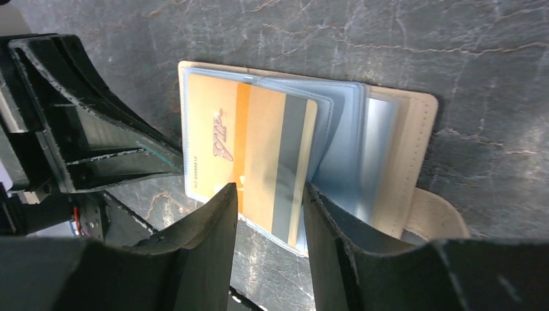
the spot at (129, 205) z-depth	12.4 in
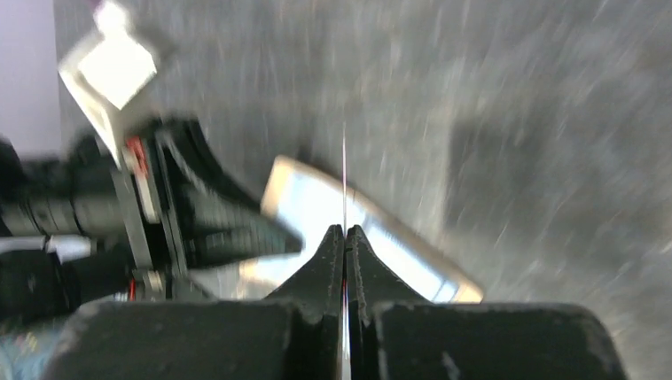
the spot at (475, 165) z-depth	8.2 in
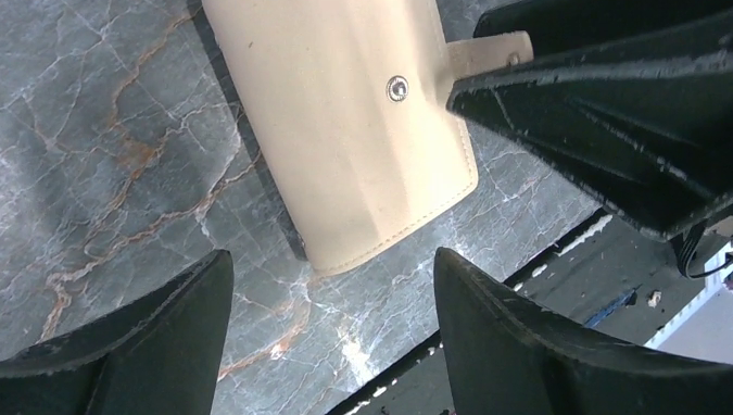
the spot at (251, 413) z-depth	7.4 in
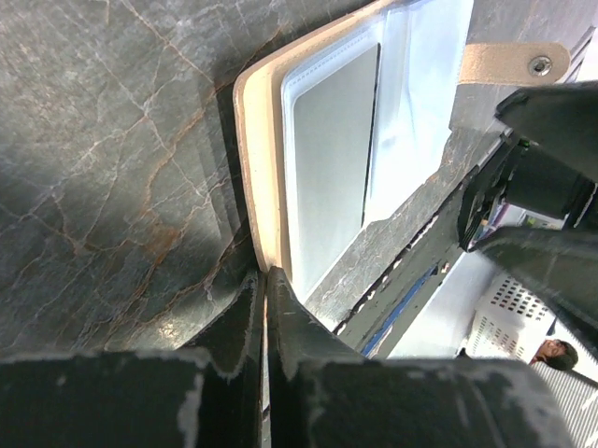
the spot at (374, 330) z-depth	12.0 in
